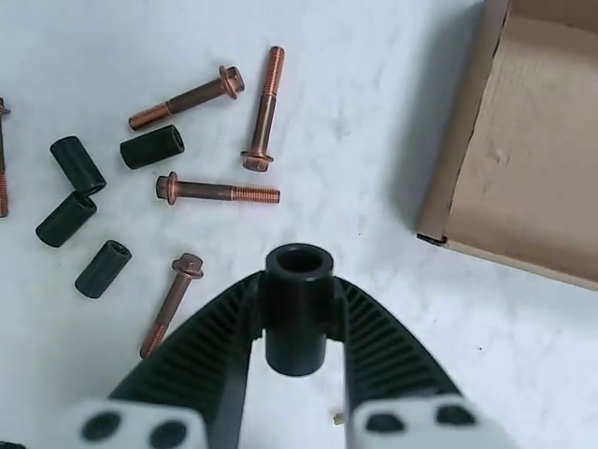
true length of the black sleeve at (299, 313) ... 4.2 cm
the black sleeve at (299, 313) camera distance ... 12.2 cm
